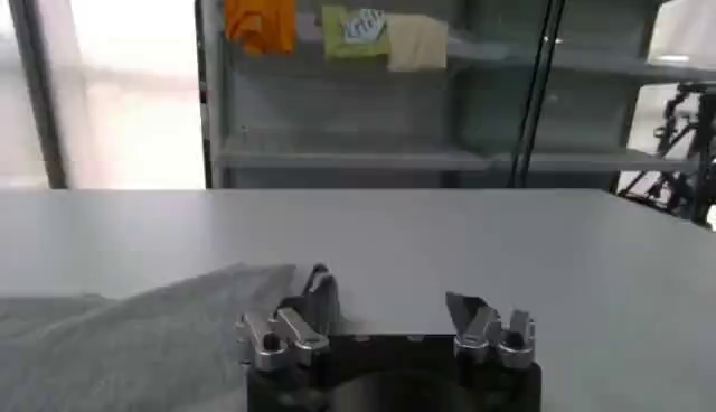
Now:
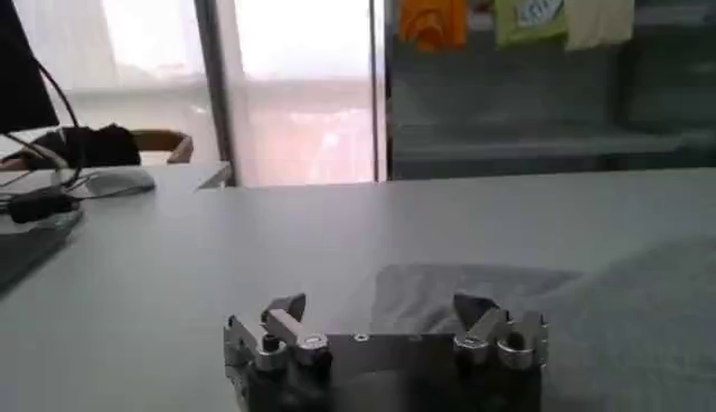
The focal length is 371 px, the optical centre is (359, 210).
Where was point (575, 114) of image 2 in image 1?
[419, 131]
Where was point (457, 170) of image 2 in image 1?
[308, 177]
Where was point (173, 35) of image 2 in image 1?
out of view
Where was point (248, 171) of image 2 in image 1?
[78, 169]
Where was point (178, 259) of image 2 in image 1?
out of view
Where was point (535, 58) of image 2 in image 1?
[382, 75]
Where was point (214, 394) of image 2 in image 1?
out of view
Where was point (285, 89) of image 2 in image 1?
[126, 77]
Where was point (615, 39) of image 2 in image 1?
[433, 66]
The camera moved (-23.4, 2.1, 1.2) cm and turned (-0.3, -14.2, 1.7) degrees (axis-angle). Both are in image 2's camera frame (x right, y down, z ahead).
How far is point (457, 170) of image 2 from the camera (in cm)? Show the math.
In image 1: (308, 177)
Lens distortion: small
Without the rotation = (308, 177) rotated by (0.3, 14.2, -1.7) degrees = (399, 175)
Shift in x = 399 − 457 = -58 px
Pixels from centre = 399 − 359 = 40 px
Depth = (focal length × move right − pixels from centre × move ahead) ÷ shift = (371 × (-23.4) − 40 × 1.2) ÷ (-58) = (-8681.4 − 48) ÷ (-58) = -8729.4 ÷ (-58) = 150.5 cm
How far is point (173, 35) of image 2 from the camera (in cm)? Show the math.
In image 1: out of view, so can't triangulate
Estimated depth ≈ 157.2 cm
